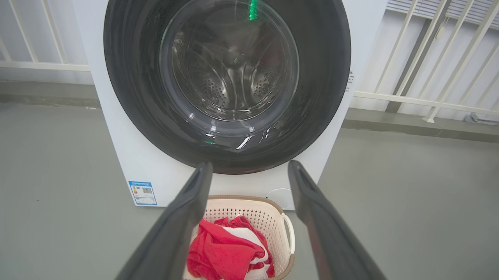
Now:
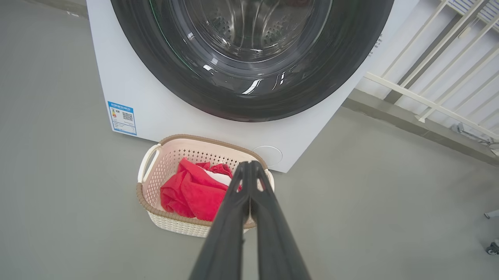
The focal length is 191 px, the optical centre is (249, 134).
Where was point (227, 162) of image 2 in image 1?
[243, 214]
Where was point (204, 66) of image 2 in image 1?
[206, 134]
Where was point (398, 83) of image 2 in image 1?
[393, 93]
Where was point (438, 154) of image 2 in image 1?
[460, 151]
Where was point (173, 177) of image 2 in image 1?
[195, 240]
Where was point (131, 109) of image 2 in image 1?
[149, 184]
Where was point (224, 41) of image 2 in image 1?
[219, 109]
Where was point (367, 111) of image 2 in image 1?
[372, 126]
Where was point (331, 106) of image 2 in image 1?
[328, 140]
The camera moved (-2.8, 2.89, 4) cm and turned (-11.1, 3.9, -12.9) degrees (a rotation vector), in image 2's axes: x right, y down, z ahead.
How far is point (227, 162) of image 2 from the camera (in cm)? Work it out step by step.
Same point in image 1: (243, 214)
Lens distortion: small
With the camera's turn undone = (243, 214) rotated by (11.1, -3.9, 12.9) degrees = (218, 169)
Shift in x = 218 - 227 = -9 px, too small to triangulate
Depth by eye ≈ 52.2 cm
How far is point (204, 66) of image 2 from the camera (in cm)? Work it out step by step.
Same point in image 1: (206, 134)
Lens distortion: small
With the camera's turn undone = (206, 134) rotated by (11.1, -3.9, 12.9) degrees = (196, 85)
Shift in y = 85 - 66 = 19 px
Pixels from centre = 85 - 134 = -49 px
Depth = (focal length * move down - pixels from centre * move ahead) / shift = (191 * 2.89 - (-49) * 4) / 19 = (551.99 - (-196)) / 19 = 747.99 / 19 = 39.4 cm
